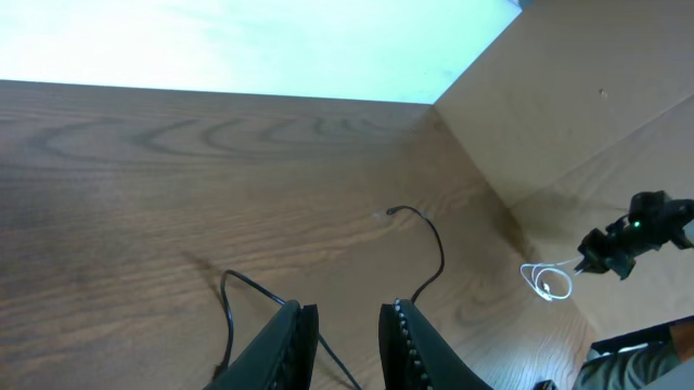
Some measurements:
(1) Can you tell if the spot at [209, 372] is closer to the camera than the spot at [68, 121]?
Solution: yep
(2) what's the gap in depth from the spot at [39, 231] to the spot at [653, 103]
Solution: 16.1 inches
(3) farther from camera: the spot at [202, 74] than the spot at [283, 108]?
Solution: nope
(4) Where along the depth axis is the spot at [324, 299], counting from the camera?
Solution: 20.3 inches
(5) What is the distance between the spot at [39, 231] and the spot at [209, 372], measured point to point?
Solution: 9.1 inches
